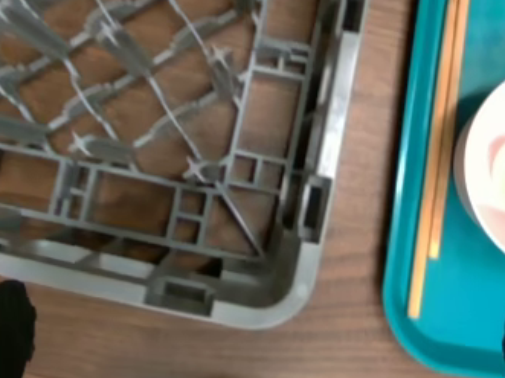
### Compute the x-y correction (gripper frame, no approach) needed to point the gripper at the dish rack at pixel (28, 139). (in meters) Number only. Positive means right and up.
[-0.135, -0.052]

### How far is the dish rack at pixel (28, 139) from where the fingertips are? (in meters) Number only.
0.227

